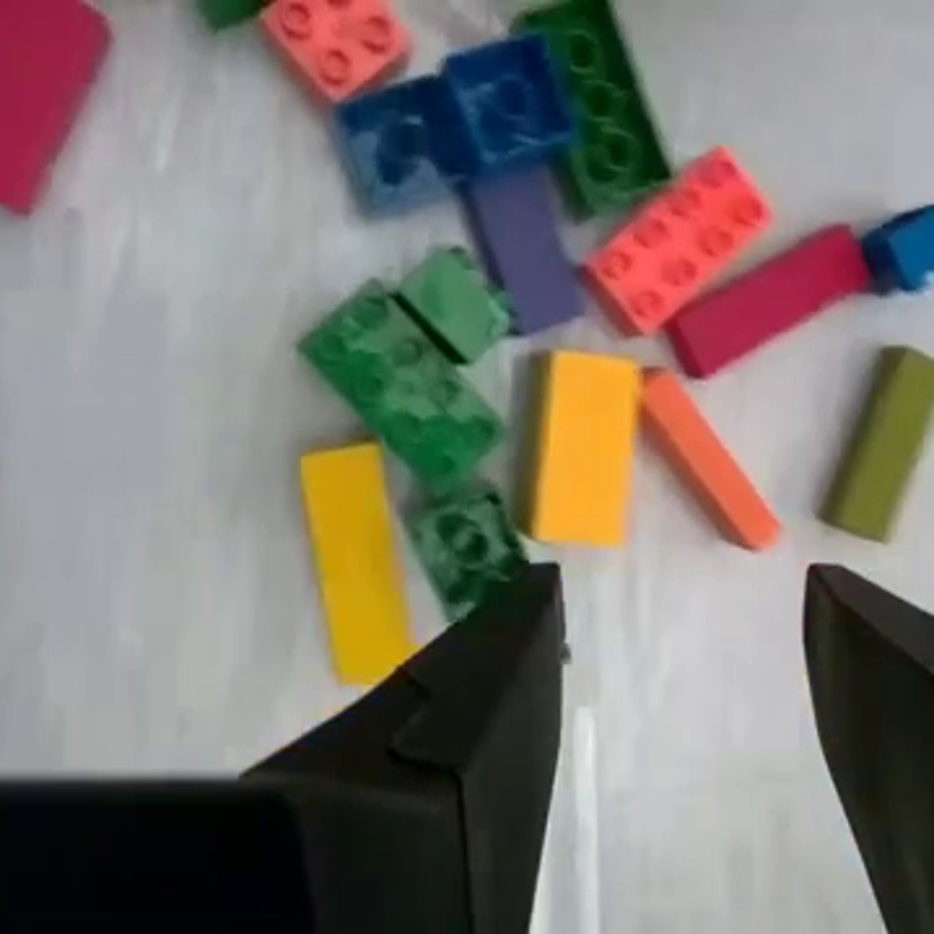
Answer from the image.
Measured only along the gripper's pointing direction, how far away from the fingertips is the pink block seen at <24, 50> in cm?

15.7 cm.

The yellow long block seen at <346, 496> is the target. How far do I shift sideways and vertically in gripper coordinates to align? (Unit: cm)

Left: 8.5 cm and down: 4.4 cm.

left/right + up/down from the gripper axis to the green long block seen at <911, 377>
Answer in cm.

Right: 11.1 cm and down: 2.4 cm.

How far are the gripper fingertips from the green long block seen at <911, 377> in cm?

24.2 cm.

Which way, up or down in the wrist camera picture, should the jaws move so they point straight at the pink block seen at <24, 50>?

Up.

